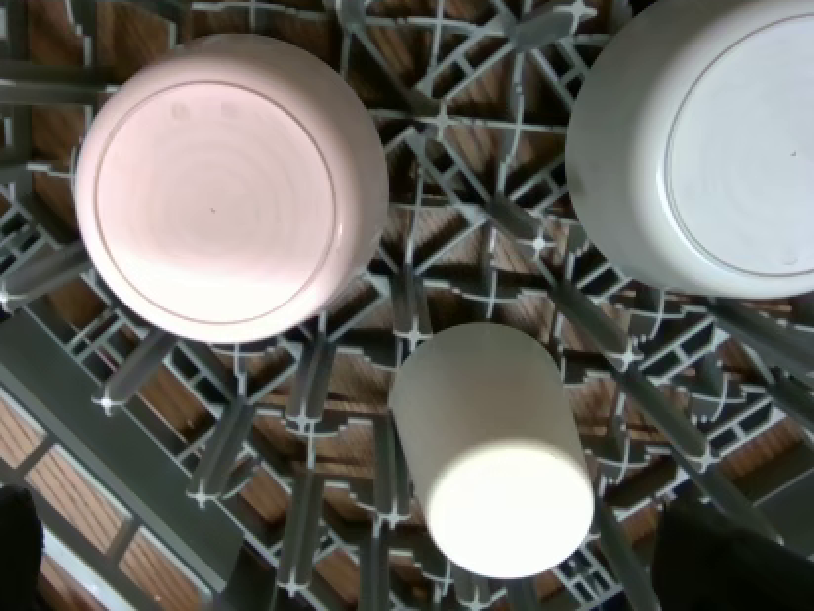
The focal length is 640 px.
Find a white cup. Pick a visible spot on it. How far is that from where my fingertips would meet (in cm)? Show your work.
Where the fingertips would meet: at (342, 524), depth ~ 9.5 cm
White cup: at (487, 426), depth ~ 21.6 cm
Ahead = object depth - fingertip depth = 21.6 - 9.5 = 12.1 cm
Right of the fingertips ~ 4.7 cm
Down from the fingertips ~ 1.0 cm
Total distance = sqrt(ahead**2 + right**2 + down**2) = sqrt(12.1**2 + 4.7**2 + 1.0**2) = 13.0 cm
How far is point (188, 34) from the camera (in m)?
0.277
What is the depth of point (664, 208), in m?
0.210
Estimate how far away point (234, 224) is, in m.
0.211
